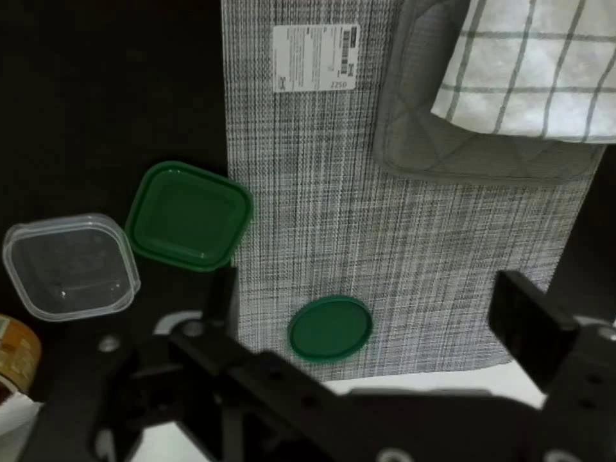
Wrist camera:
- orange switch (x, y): not in frame
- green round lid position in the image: (329, 328)
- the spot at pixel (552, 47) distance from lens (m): 0.34
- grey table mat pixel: (301, 154)
